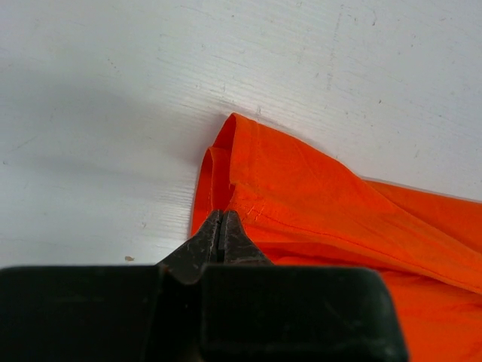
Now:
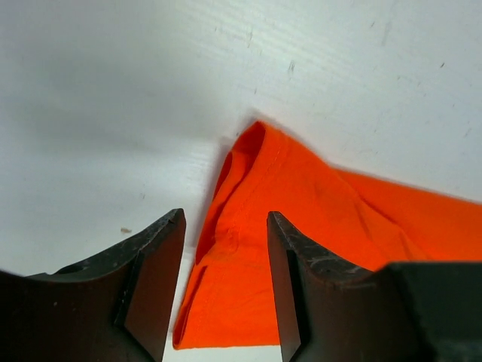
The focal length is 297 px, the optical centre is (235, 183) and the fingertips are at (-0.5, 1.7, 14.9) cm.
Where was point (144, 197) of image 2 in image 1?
[146, 225]
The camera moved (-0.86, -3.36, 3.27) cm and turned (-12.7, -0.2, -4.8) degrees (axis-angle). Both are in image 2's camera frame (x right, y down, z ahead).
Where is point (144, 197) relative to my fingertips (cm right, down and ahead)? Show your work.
Same point in image 1: (146, 225)
Lens distortion: small
With the camera's turn undone = (146, 225) rotated by (12.7, 0.2, 4.8) degrees = (147, 151)
Parallax in y = 151 - 197 = -46 px
Pixels from centre = 151 - 183 = -32 px
Depth = (focal length * move down - pixels from centre * move ahead) / parallax = (297 * (-3.36) - (-32) * 3.27) / (-46) = (-997.92 - (-104.64)) / (-46) = -893.28 / (-46) = 19.4 cm
Right of the camera = (x - centre x) * depth / focal length = (144 - 235) * 19.4 / 297 = -5.9 cm
Down from the camera = (y - centre y) * depth / focal length = (197 - 183) * 19.4 / 297 = 0.9 cm
From the fingertips = (right, down, depth) - fingertips = (-5.9, 0.9, 19.4) - (-0.5, 1.7, 14.9) = (-5.4, -0.8, 4.5) cm
Would the fingertips close on that exact spot? no
